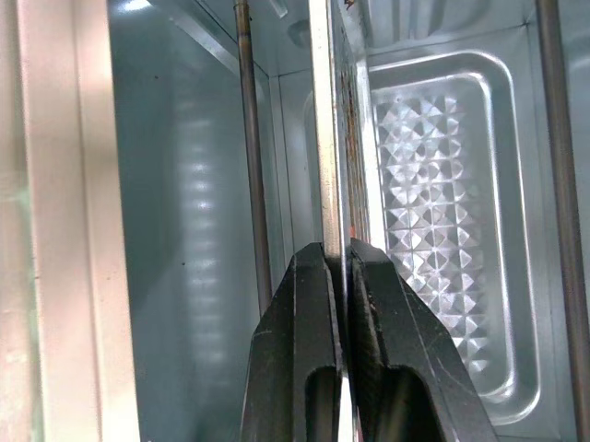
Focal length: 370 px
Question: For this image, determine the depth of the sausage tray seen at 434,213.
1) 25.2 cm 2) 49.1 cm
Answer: 1

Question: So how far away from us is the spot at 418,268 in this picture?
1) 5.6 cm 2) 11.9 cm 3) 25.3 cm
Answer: 3

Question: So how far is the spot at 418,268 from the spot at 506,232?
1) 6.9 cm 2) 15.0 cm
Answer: 1

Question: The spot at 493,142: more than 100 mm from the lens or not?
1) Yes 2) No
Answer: 1

